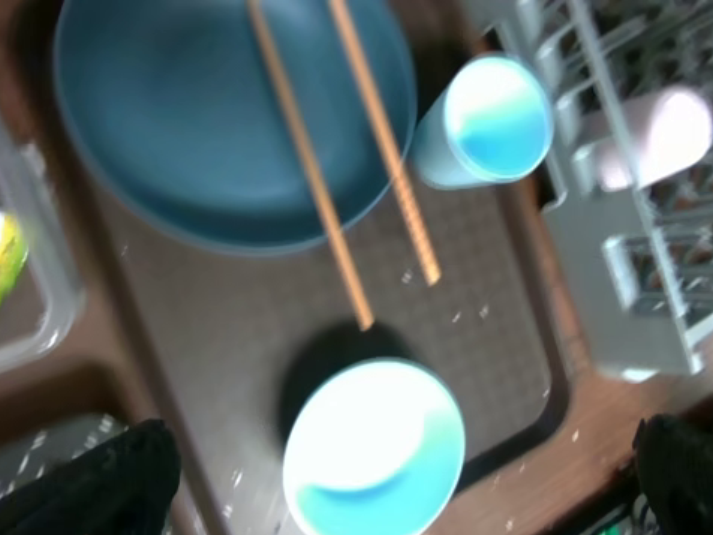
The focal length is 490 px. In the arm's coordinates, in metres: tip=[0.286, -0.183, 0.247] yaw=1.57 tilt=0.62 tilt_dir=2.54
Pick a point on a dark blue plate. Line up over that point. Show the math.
Dark blue plate: pixel (162, 81)
Spot straight below the gripper: (260, 335)
Offset right in the picture ≈ -0.065 m
Offset up in the picture ≈ 0.162 m
Picture right, in the arm's axes = (cos(yaw), sin(yaw)) = (cos(1.57), sin(1.57)) = (0.001, 1.000)
Picture up, in the arm's axes = (-sin(yaw), cos(yaw)) = (-1.000, 0.001)
Move = offset right × picture right + offset up × picture up = -0.065 × (0.001, 1.000) + 0.162 × (-1.000, 0.001) = (-0.162, -0.065) m
Target = tip + move = (0.286, -0.183) + (-0.162, -0.065) = (0.124, -0.248) m
Distance to move = √((-0.162)² + (-0.065)²) = 0.175 m
Lined up to begin with (within 0.02 m)? 0.175 ≥ 0.02, so no
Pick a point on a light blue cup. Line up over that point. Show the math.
Light blue cup: pixel (484, 132)
Spot straight below the gripper: (260, 335)
Offset right in the picture ≈ 0.149 m
Offset up in the picture ≈ 0.146 m
Picture right, in the arm's axes = (cos(yaw), sin(yaw)) = (cos(1.57), sin(1.57)) = (0.001, 1.000)
Picture up, in the arm's axes = (-sin(yaw), cos(yaw)) = (-1.000, 0.001)
Move = offset right × picture right + offset up × picture up = 0.149 × (0.001, 1.000) + 0.146 × (-1.000, 0.001) = (-0.146, 0.149) m
Target = tip + move = (0.286, -0.183) + (-0.146, 0.149) = (0.140, -0.034) m
Distance to move = √((-0.146)² + 0.149²) = 0.209 m
Lined up to begin with (within 0.02 m)? 0.209 ≥ 0.02, so no
